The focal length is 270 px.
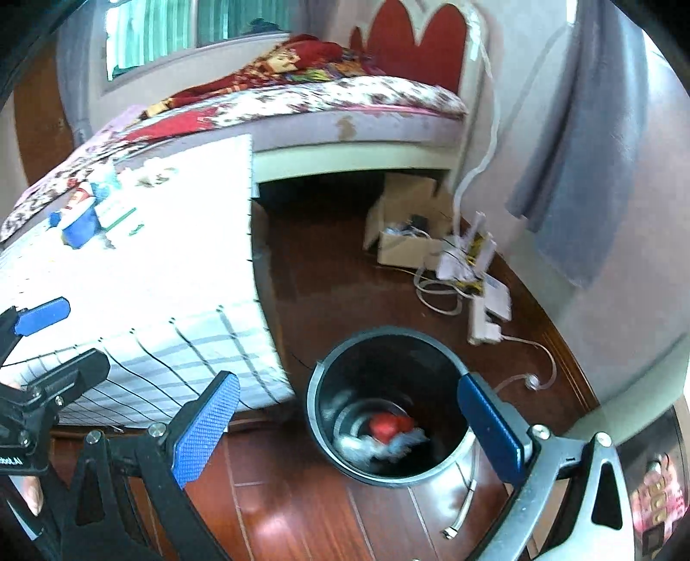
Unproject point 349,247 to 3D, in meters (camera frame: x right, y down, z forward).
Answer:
(0.012, -0.171, 0.912)

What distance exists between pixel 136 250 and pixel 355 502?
56.2 centimetres

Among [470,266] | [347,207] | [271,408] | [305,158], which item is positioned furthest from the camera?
[347,207]

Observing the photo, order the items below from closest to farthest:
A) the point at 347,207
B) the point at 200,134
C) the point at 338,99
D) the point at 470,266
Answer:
1. the point at 200,134
2. the point at 338,99
3. the point at 470,266
4. the point at 347,207

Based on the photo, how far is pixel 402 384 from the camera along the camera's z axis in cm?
49.4

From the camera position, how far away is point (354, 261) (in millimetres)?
864

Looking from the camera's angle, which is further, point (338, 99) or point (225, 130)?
point (338, 99)

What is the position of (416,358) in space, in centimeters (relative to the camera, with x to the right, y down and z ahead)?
(11.9, 10.4, 43.1)

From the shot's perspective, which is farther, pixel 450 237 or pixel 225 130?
pixel 450 237

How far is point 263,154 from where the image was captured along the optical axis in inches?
25.08

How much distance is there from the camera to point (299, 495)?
418mm

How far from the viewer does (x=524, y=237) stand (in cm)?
67.8

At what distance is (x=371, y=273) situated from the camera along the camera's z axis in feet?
2.72

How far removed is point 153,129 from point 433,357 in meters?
0.88

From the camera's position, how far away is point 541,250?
0.46 metres

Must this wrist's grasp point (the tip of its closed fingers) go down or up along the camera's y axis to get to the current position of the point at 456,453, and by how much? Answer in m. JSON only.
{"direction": "down", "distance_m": 0.163}

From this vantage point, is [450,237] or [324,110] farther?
[450,237]

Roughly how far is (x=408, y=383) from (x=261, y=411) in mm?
284

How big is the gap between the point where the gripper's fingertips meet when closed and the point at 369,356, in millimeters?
318

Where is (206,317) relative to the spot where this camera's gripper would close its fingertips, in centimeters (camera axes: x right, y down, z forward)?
(-11.5, -2.0, 6.6)

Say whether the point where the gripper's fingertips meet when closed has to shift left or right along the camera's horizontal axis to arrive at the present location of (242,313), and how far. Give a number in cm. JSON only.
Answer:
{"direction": "left", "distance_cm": 8.6}

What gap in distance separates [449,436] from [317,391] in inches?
9.25

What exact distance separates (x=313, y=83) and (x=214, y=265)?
1.32 metres

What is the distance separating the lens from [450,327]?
700mm

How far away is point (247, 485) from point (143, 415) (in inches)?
10.27

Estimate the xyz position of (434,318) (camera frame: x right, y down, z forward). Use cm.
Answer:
(24.8, 6.2, 71.8)

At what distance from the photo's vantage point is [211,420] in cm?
8.2
